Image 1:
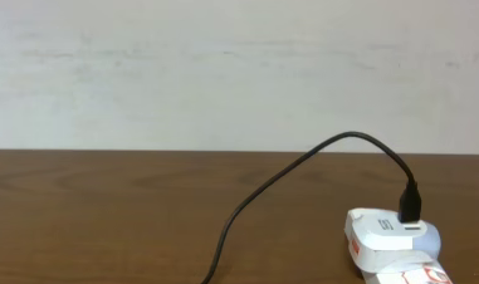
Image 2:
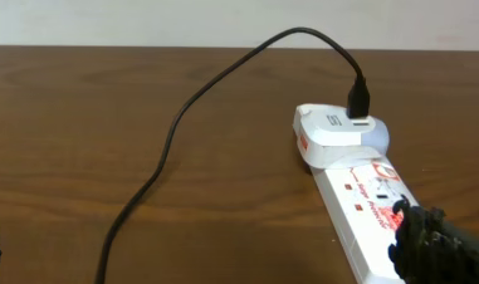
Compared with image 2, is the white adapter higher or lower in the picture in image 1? Lower
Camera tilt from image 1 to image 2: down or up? Down
